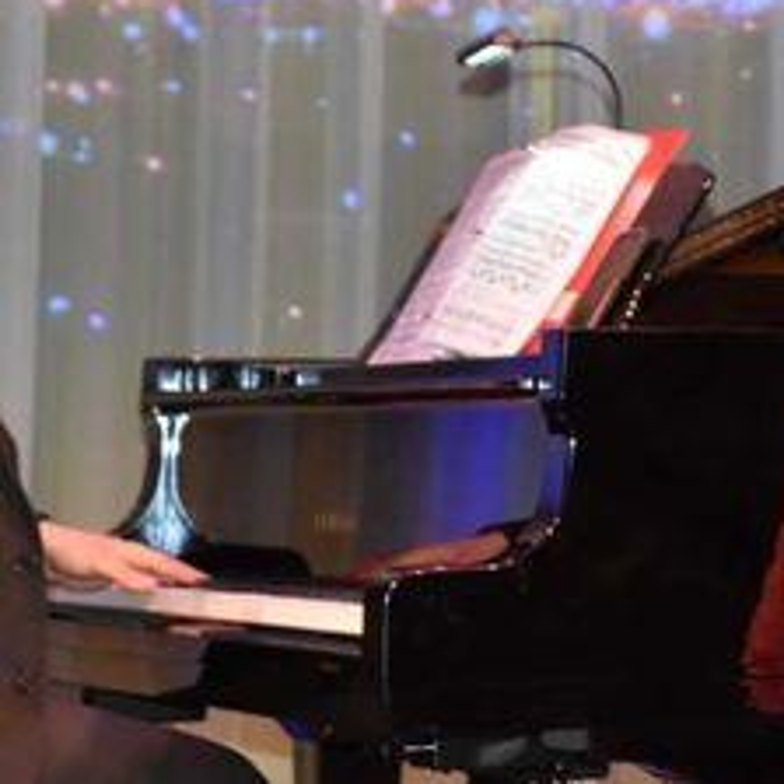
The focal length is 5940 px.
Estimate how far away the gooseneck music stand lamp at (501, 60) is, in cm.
698.4
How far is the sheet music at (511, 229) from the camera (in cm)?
698.0
